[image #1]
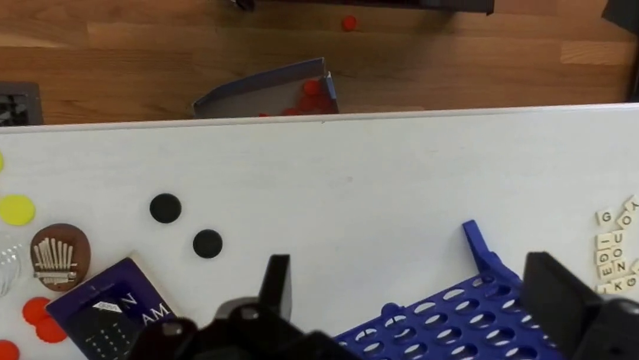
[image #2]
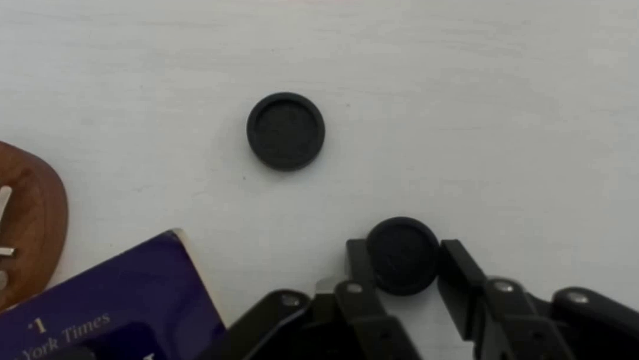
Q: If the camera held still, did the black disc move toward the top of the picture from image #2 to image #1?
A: no
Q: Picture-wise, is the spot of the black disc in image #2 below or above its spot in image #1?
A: above
